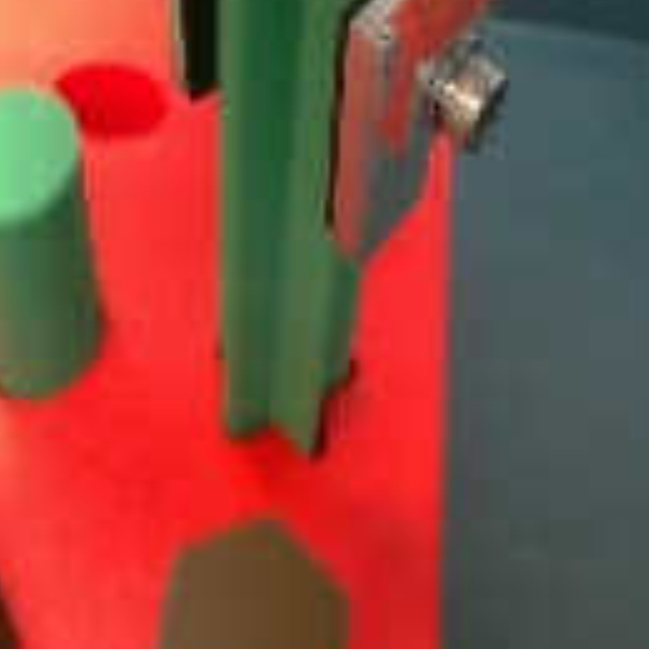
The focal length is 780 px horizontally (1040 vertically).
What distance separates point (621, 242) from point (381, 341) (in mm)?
140

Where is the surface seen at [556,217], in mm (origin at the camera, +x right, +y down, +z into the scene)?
(89, -31, 309)

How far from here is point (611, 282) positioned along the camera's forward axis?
297 mm

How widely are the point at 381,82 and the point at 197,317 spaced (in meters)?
0.104

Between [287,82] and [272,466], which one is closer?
[287,82]

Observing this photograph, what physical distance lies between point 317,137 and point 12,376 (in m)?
0.091

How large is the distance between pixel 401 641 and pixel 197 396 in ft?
0.215

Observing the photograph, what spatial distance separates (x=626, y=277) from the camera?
0.299 metres

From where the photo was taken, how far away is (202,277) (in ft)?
0.700

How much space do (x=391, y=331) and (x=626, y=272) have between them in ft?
0.426

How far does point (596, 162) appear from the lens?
32.7 centimetres

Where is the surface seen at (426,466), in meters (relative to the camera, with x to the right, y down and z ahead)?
(0.025, 0.026, 0.195)

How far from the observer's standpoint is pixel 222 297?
0.563 feet

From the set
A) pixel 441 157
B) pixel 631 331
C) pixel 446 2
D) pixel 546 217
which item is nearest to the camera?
pixel 446 2

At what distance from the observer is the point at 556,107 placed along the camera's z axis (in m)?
0.340

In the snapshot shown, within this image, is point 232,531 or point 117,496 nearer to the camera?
point 232,531

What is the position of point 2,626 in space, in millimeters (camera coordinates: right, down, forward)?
(-61, 43, 143)

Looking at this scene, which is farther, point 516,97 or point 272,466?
point 516,97

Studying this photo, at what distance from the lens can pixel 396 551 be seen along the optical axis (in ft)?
0.602

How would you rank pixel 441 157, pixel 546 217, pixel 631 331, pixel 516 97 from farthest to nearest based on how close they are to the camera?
pixel 516 97, pixel 546 217, pixel 631 331, pixel 441 157

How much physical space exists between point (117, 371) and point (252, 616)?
3.56 inches

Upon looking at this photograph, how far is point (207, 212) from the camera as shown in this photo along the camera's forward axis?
224 mm

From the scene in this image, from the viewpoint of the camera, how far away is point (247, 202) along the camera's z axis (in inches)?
6.02
